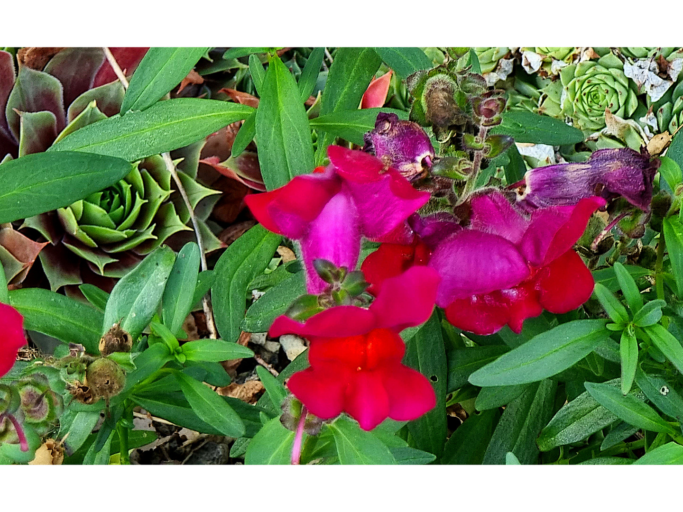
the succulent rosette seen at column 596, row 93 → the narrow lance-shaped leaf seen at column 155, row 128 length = 0.17 m.
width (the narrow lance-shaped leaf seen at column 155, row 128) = 0.01 m.
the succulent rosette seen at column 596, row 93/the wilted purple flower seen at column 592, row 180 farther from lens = The succulent rosette.
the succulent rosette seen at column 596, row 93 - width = 0.02 m.
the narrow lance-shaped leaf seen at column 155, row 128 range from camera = 0.29 m.
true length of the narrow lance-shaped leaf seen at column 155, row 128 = 0.05 m.
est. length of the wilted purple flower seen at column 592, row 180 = 0.03 m.
